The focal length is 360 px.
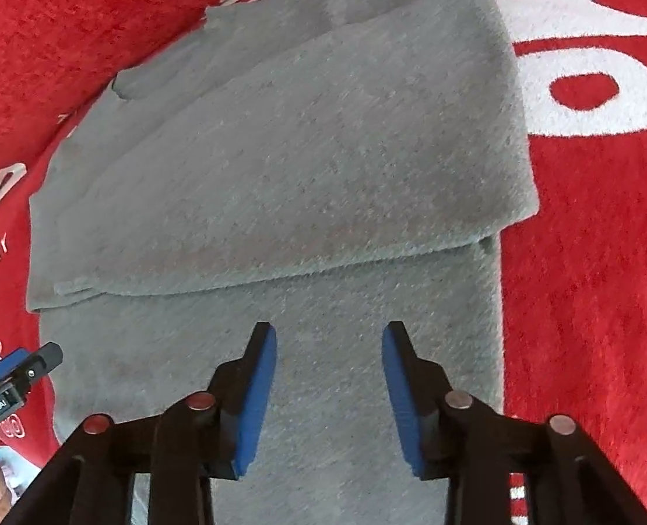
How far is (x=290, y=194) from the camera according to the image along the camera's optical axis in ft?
0.622

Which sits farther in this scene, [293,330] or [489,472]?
[293,330]

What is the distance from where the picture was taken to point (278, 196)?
0.631 feet

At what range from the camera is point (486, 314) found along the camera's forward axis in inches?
5.74

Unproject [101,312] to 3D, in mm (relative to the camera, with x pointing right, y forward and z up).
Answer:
(-176, 242, -43)

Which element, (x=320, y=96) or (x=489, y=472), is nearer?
(x=489, y=472)

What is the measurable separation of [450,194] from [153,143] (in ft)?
0.713

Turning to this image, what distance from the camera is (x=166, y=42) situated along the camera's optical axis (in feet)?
0.833

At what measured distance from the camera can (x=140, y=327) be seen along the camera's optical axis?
8.75 inches

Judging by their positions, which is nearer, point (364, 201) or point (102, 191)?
point (364, 201)

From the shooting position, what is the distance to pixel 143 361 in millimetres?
218

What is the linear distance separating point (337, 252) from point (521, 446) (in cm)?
12.5

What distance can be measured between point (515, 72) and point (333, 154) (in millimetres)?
109

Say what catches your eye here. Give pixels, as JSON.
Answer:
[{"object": "red cloth", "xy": [628, 253]}]

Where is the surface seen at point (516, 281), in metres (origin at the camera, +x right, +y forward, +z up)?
(0.088, 0.145, -0.010)

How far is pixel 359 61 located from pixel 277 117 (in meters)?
0.059

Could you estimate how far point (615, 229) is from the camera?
0.126 metres

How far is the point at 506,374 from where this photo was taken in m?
0.143
